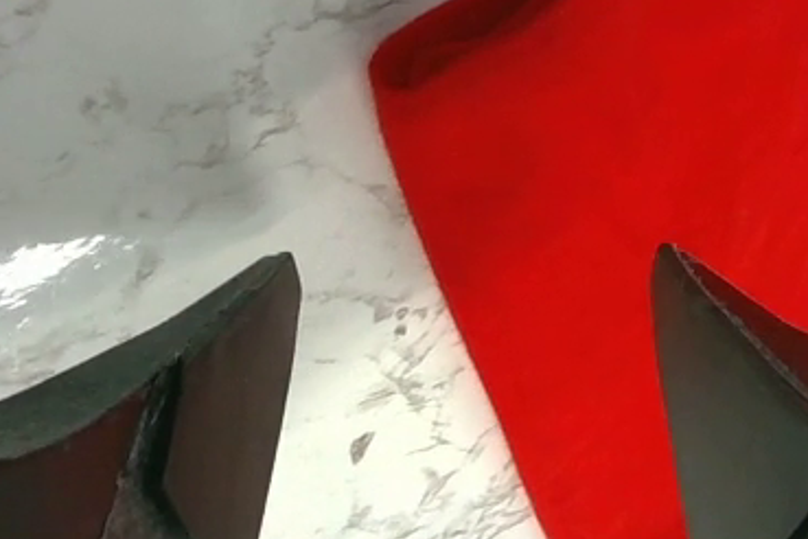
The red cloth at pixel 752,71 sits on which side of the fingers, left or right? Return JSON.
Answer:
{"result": "right"}
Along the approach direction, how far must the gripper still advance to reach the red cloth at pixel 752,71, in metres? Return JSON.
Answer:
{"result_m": 0.093}
